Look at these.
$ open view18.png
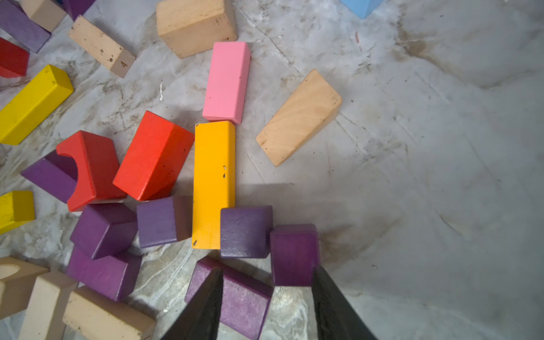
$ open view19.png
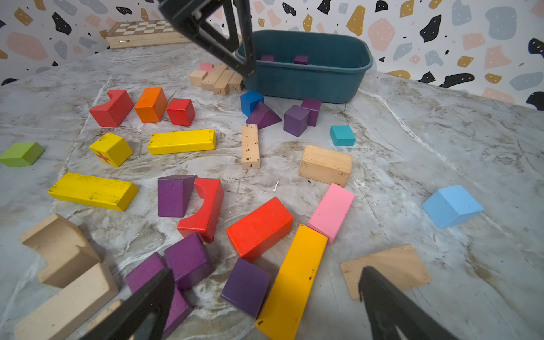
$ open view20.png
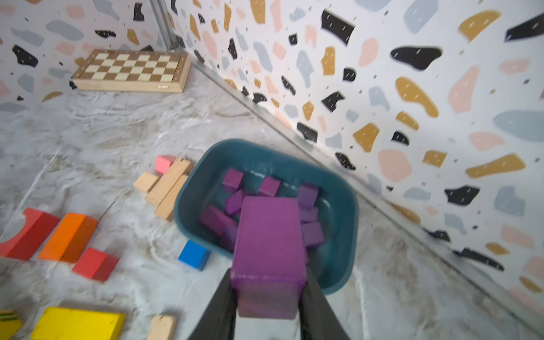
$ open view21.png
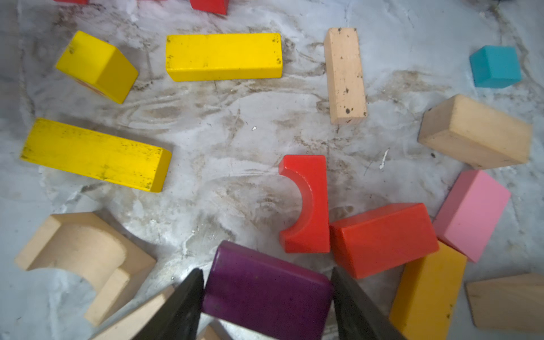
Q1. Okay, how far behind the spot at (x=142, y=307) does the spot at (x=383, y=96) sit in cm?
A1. From the camera, the spot at (x=383, y=96) is more distant than the spot at (x=142, y=307) by 5.0 centimeters.

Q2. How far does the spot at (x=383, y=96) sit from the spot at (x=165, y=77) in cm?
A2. distance from the spot at (x=165, y=77) to the spot at (x=383, y=96) is roughly 18.7 centimeters

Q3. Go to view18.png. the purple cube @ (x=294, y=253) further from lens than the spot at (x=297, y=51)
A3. no

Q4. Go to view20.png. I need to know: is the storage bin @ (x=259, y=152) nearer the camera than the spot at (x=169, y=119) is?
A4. yes

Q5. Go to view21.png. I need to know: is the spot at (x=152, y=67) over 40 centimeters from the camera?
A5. no

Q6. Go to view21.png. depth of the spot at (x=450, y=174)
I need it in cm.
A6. The estimated depth of the spot at (x=450, y=174) from the camera is 15.9 centimeters.

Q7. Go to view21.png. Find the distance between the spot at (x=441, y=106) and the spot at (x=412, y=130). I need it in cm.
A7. Measured in 3D, the distance from the spot at (x=441, y=106) to the spot at (x=412, y=130) is 2.4 centimeters.

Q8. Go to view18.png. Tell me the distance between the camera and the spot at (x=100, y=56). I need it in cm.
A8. The photo places the spot at (x=100, y=56) at a depth of 18.5 centimeters.

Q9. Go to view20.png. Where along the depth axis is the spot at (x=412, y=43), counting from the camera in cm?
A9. From the lens, the spot at (x=412, y=43) is about 22.5 centimeters away.

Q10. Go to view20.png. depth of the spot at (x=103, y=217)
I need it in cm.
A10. The z-distance from the camera to the spot at (x=103, y=217) is 30.6 centimeters.

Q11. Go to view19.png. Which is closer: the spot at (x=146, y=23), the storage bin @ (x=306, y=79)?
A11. Looking at the spot at (x=146, y=23) and the storage bin @ (x=306, y=79), what sits nearer the lens is the storage bin @ (x=306, y=79).

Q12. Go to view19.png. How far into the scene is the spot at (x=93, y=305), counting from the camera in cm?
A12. The distance between the lens and the spot at (x=93, y=305) is 15.5 centimeters.

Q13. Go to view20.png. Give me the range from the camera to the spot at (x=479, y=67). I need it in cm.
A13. Looking through the camera, the spot at (x=479, y=67) is about 19.9 centimeters away.

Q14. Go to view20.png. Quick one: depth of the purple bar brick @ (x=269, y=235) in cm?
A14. From where the picture was taken, the purple bar brick @ (x=269, y=235) is about 8.6 centimeters away.

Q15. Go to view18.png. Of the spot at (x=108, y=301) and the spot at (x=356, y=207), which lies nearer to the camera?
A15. Of the two, the spot at (x=108, y=301) and the spot at (x=356, y=207), the one nearest the camera is the spot at (x=356, y=207).

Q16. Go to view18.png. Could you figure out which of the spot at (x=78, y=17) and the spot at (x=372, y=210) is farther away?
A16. Comparing how far the spot at (x=78, y=17) and the spot at (x=372, y=210) are from the camera, the farther is the spot at (x=78, y=17).

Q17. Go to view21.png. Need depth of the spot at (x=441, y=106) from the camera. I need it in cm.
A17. From the lens, the spot at (x=441, y=106) is about 14.9 centimeters away.

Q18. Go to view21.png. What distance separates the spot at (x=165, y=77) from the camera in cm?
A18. The range from the camera to the spot at (x=165, y=77) is 15.9 centimeters.

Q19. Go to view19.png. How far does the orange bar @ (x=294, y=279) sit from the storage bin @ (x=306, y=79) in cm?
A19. The distance separating the storage bin @ (x=306, y=79) and the orange bar @ (x=294, y=279) is roughly 27.3 centimeters.

